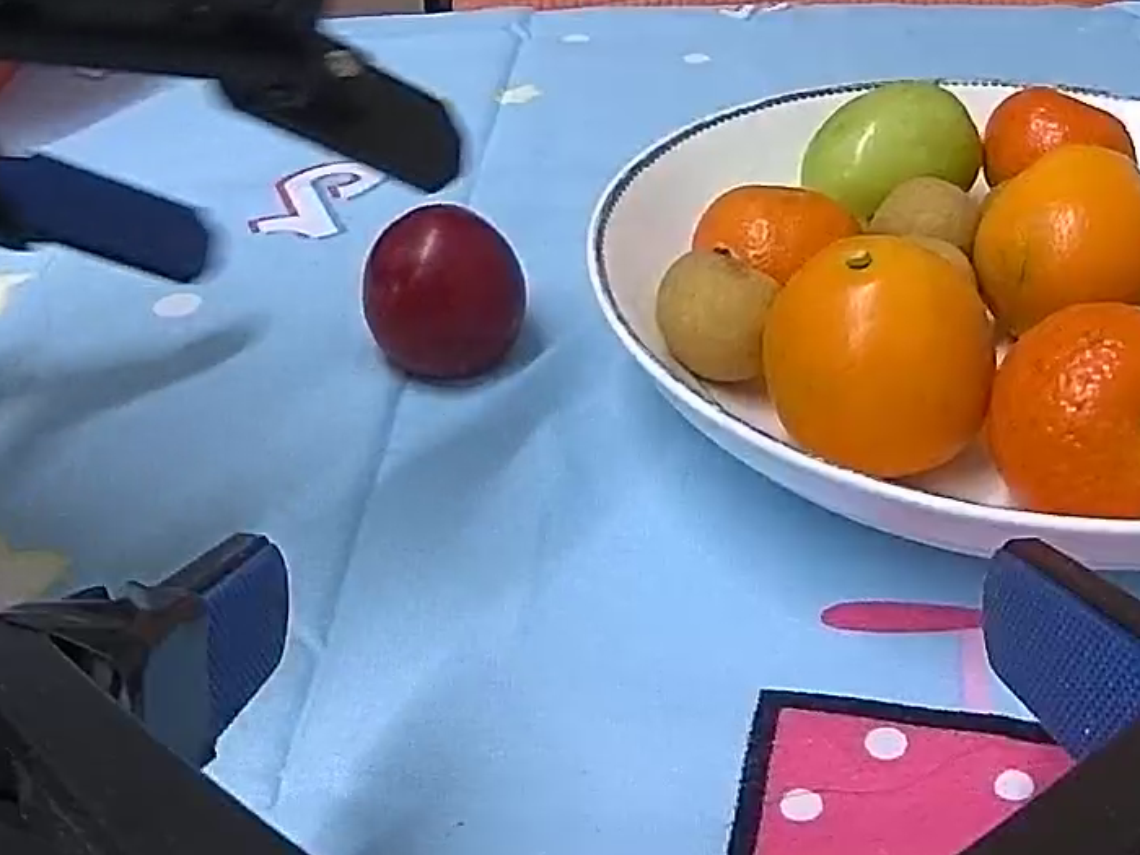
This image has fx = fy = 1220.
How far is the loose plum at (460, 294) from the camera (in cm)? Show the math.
Actual span ≈ 3.6 cm
Endpoints: (362, 294), (526, 294)
Span in the image = 526 − 362 = 164 px
Depth = focal length × actual span ÷ span in the image = 1220 × 3.6 ÷ 164 = 26.8 cm
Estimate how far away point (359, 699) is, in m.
0.185
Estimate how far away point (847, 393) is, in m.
0.206
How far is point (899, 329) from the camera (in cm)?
20.4
